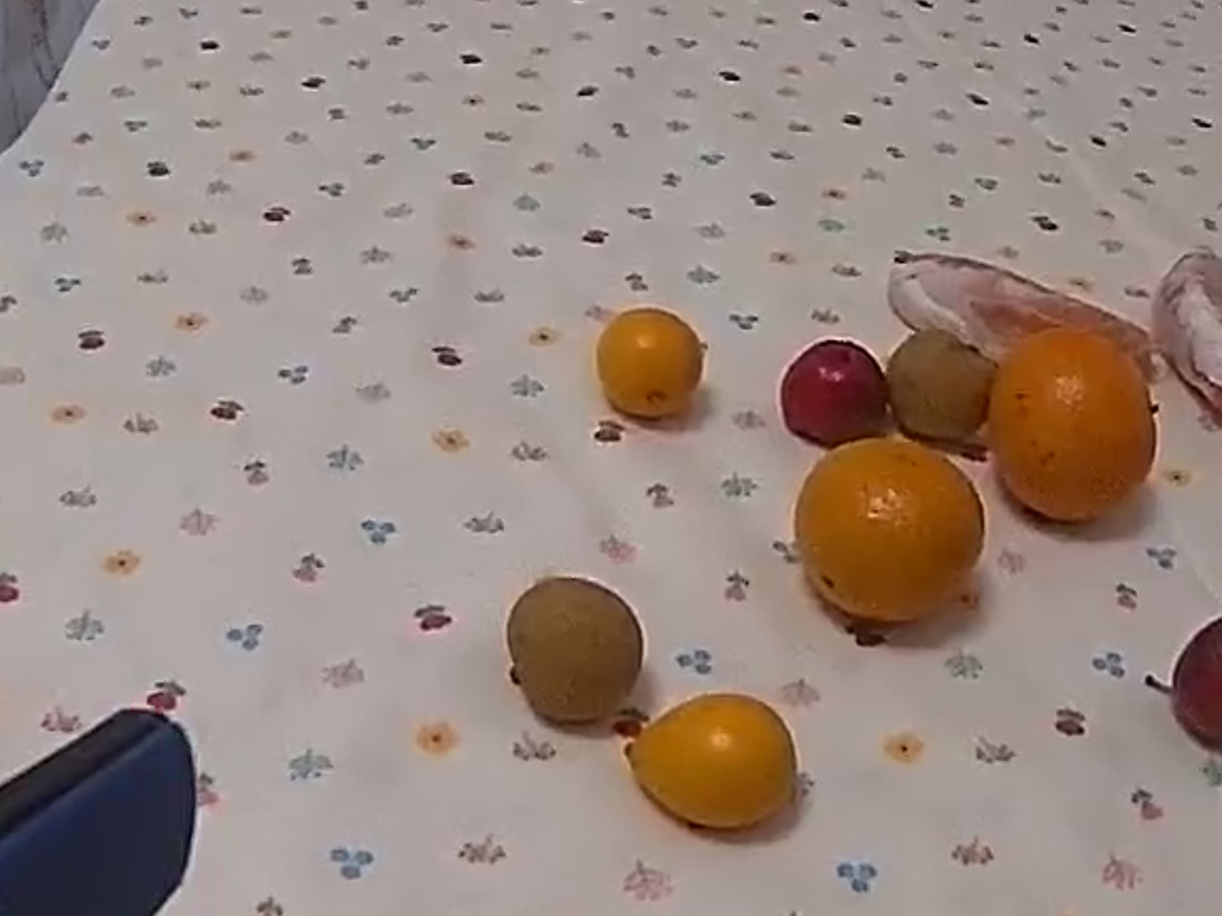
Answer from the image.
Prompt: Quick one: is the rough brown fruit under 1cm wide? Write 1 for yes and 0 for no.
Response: 0

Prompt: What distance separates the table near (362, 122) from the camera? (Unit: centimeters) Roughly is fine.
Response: about 48cm

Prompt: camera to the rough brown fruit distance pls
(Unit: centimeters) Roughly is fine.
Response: about 29cm

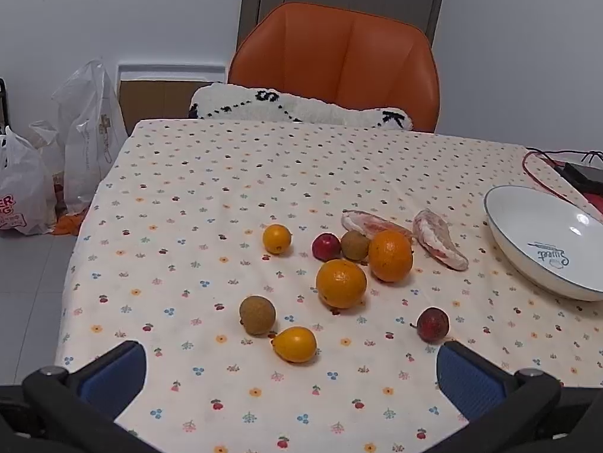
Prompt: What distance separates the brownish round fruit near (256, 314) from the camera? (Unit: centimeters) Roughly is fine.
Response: about 30cm

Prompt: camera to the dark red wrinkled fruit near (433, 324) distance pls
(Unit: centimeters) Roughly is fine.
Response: about 32cm

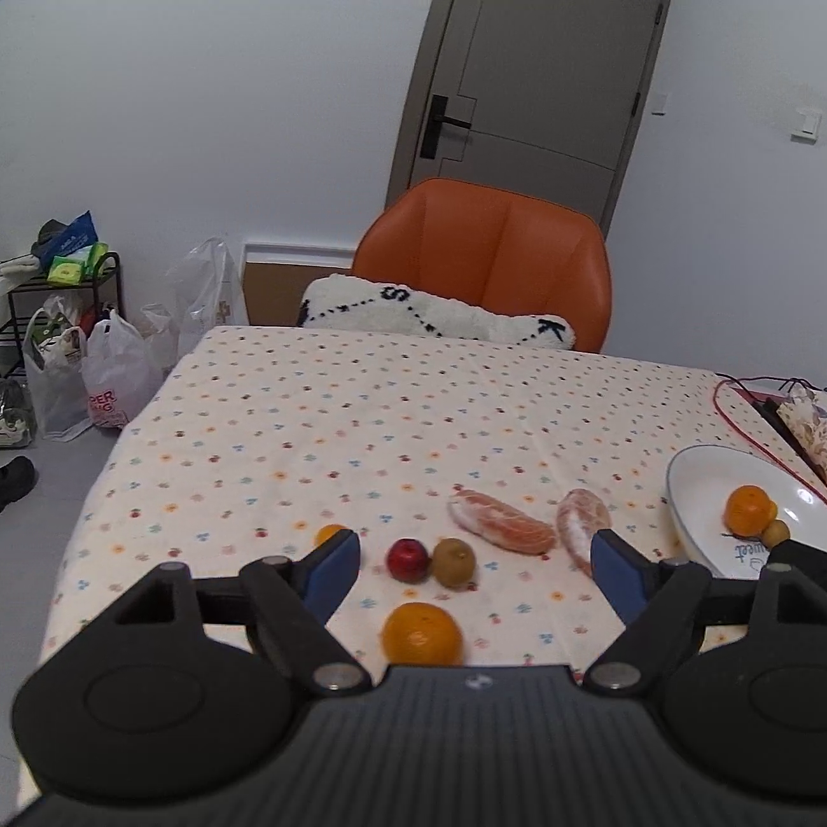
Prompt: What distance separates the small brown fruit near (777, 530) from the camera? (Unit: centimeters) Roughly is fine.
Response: about 33cm

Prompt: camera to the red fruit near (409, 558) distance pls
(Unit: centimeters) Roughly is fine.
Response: about 25cm

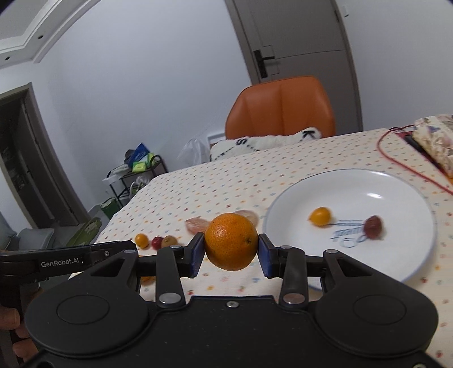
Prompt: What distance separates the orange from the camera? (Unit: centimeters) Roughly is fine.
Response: about 12cm

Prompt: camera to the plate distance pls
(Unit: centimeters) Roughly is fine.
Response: about 15cm

